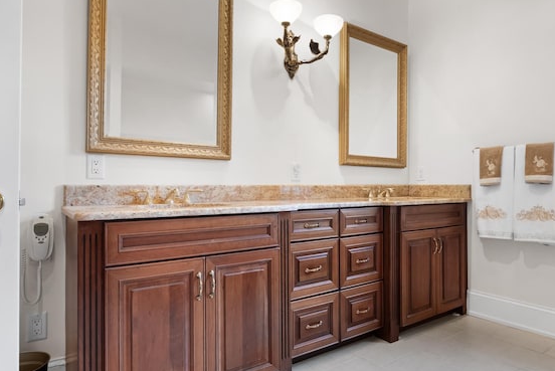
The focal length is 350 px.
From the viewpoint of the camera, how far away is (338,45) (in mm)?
2766

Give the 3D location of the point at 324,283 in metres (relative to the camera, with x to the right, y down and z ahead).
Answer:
(0.27, 0.57, 2.02)

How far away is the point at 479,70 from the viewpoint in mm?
2743

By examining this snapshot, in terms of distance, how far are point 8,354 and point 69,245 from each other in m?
0.75

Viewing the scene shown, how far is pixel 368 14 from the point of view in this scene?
2.96 metres

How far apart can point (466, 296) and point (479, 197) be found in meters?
0.81

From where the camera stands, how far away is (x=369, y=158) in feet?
9.55

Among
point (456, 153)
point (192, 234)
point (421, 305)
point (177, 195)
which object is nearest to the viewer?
point (192, 234)

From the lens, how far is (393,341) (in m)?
2.26

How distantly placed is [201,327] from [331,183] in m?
1.53

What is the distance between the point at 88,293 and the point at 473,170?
271cm

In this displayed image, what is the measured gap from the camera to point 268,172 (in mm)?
2378

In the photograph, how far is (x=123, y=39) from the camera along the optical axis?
6.10ft

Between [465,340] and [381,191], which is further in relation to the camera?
[381,191]

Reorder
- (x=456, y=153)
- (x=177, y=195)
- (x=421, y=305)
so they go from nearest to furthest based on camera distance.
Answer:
1. (x=177, y=195)
2. (x=421, y=305)
3. (x=456, y=153)

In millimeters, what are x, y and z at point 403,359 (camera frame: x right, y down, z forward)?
(741, 1020, 2028)

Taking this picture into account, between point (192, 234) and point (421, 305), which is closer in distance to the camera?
point (192, 234)

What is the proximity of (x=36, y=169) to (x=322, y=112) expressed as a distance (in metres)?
1.84

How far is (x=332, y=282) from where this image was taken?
6.74 ft

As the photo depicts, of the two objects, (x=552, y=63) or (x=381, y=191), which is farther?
(x=381, y=191)

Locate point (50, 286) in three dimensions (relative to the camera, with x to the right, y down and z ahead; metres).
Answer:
(-1.07, 0.48, 1.69)

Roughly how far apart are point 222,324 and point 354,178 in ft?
5.53

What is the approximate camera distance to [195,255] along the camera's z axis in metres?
1.51
